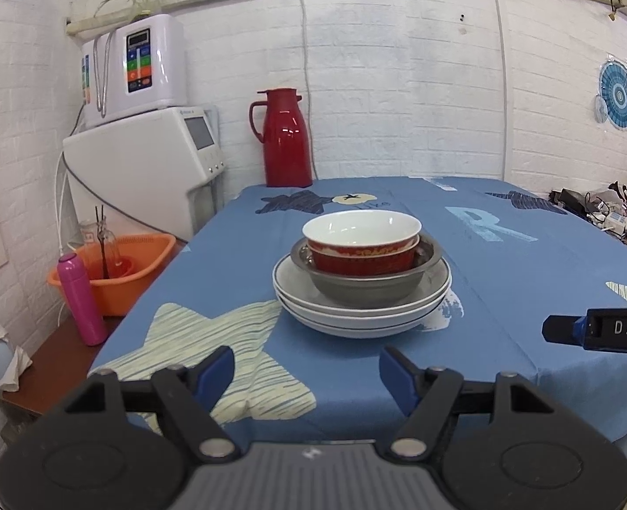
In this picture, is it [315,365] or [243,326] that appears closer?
[315,365]

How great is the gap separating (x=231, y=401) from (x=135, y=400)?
159 mm

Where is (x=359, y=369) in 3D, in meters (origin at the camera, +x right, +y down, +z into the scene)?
(0.037, 0.093, 0.255)

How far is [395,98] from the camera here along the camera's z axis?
92.0 cm

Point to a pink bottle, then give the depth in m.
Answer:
[81,299], 0.532 m

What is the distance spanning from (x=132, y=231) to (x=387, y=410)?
0.856 metres

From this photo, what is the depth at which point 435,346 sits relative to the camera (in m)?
0.272

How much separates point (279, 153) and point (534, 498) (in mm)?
917

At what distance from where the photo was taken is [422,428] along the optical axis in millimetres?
63

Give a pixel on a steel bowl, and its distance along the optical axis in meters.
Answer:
[364,286], 0.273 meters

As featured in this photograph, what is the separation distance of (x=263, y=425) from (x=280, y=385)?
3.5 centimetres

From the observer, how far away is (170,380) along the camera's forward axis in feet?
0.276

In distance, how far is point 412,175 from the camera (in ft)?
3.327

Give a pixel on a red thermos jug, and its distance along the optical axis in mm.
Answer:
(285,139), 871 mm

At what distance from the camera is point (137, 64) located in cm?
67.3

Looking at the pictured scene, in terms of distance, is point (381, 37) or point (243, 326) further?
point (381, 37)

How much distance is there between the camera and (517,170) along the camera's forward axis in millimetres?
987

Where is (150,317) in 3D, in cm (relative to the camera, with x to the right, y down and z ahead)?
(-19.0, 7.1, 34.3)

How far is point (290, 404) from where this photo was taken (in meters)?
0.226

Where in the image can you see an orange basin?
(125,271)

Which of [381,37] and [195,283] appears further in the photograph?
[381,37]
